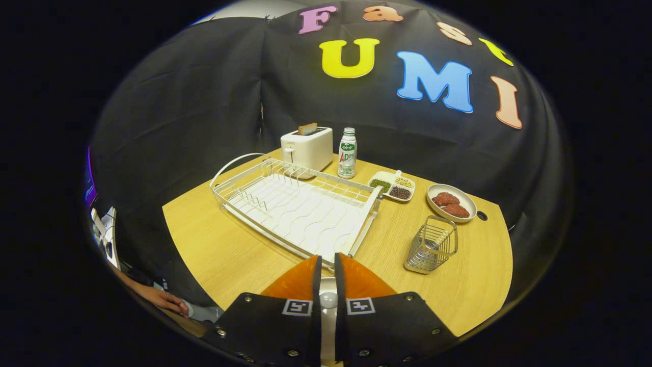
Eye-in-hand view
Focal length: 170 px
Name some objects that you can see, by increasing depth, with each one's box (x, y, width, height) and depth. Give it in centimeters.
metal wire basket: [404, 216, 54, 58]; 30.4 cm
white dish rack: [209, 153, 173, 117]; 41.0 cm
red meat piece: [442, 204, 28, 14]; 41.9 cm
white divided plate: [426, 184, 51, 39]; 45.8 cm
red meat piece: [432, 192, 28, 15]; 47.4 cm
white bottle: [338, 127, 20, 52]; 52.3 cm
white toaster: [281, 126, 52, 53]; 52.9 cm
bread slice: [298, 123, 19, 12]; 54.8 cm
white divided plate: [367, 170, 49, 32]; 59.1 cm

